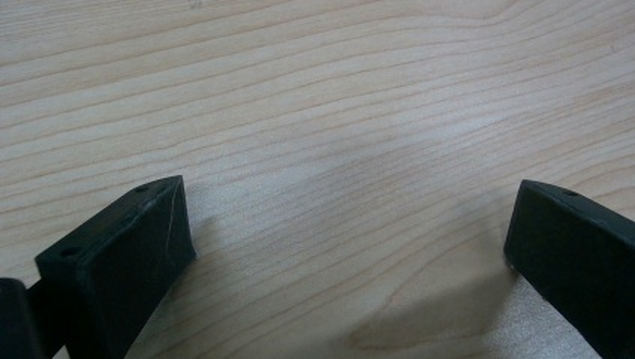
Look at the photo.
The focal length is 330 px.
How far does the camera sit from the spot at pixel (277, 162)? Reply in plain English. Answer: Along the camera's viewing axis, the spot at pixel (277, 162) is 11.2 cm out.
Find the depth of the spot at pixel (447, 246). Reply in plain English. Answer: The camera is separated from the spot at pixel (447, 246) by 10.2 cm.
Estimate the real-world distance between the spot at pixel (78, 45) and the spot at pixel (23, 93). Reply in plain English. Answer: The spot at pixel (78, 45) and the spot at pixel (23, 93) sit about 2.8 cm from each other.
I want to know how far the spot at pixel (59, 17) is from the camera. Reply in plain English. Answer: The photo places the spot at pixel (59, 17) at a depth of 13.9 cm.
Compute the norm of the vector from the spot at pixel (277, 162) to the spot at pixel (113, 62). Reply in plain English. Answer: From the spot at pixel (277, 162) to the spot at pixel (113, 62) it is 8.2 cm.
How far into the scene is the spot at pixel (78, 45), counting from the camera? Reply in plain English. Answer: From where the picture was taken, the spot at pixel (78, 45) is about 13.3 cm away.
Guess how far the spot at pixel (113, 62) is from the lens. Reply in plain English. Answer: From the viewpoint of this photo, the spot at pixel (113, 62) is 12.9 cm away.
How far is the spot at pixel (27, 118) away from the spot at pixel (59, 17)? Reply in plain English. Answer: The Euclidean distance from the spot at pixel (27, 118) to the spot at pixel (59, 17) measures 5.2 cm.
